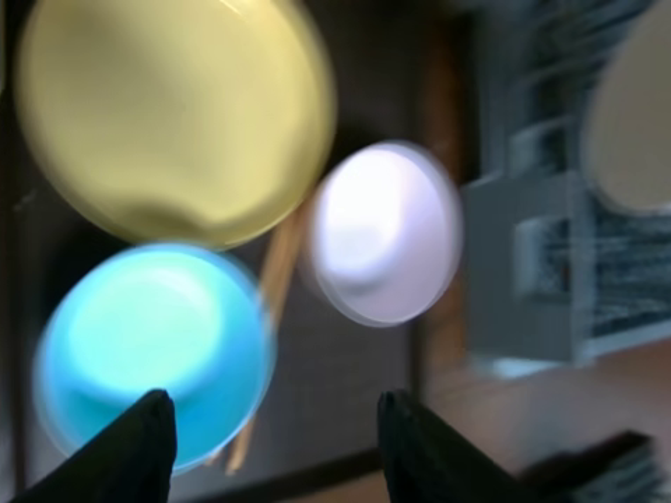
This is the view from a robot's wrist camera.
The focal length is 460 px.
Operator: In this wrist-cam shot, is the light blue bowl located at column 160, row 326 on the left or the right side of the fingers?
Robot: left
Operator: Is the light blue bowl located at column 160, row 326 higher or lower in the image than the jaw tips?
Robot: higher
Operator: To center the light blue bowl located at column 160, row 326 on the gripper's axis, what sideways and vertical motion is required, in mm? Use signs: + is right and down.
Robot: -69, 92
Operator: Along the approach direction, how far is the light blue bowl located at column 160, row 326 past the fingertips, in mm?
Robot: 160
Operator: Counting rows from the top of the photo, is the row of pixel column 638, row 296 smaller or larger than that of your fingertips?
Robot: smaller
